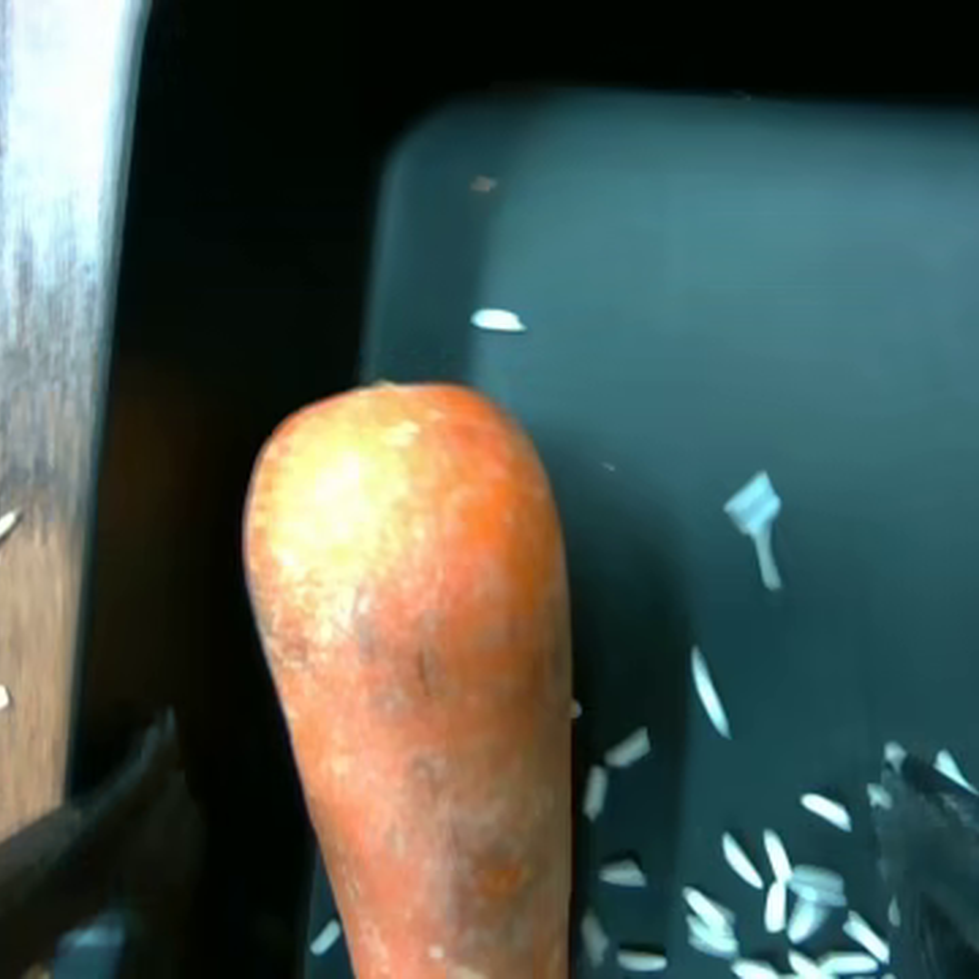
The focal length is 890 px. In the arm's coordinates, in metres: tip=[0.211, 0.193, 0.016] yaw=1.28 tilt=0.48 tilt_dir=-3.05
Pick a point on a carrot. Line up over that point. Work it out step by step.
Carrot: at (403, 542)
Spot straight below the gripper: (524, 804)
Gap right in the picture ≈ -0.009 m
Gap up in the picture ≈ 0.029 m
Picture right, in the arm's axes = (cos(yaw), sin(yaw)) = (cos(1.28), sin(1.28)) = (0.287, 0.958)
Picture up, in the arm's axes = (-sin(yaw), cos(yaw)) = (-0.958, 0.287)
Move = gap right × picture right + gap up × picture up = -0.009 × (0.287, 0.958) + 0.029 × (-0.958, 0.287) = (-0.030, 0.000) m
New position = tip + move = (0.211, 0.193) + (-0.030, 0.000) = (0.181, 0.193) m
Length of the move = √((-0.030)² + 0.000²) = 0.030 m
Lined up before moving (within 0.02 m)? 0.030 ≥ 0.02, so no
